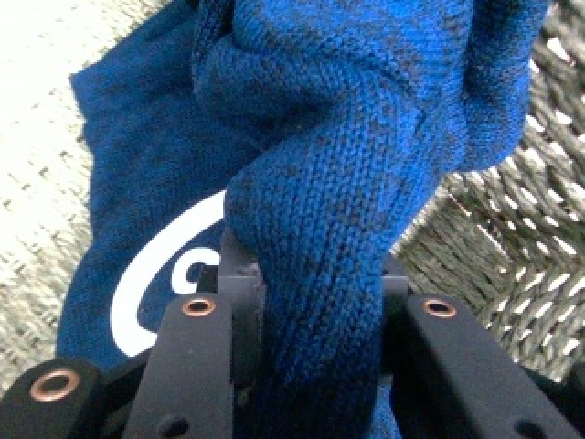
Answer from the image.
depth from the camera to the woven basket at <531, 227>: 17 cm
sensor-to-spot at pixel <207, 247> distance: 14 cm
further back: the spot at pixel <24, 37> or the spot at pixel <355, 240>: The spot at pixel <24, 37>
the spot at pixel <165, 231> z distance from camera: 14 cm
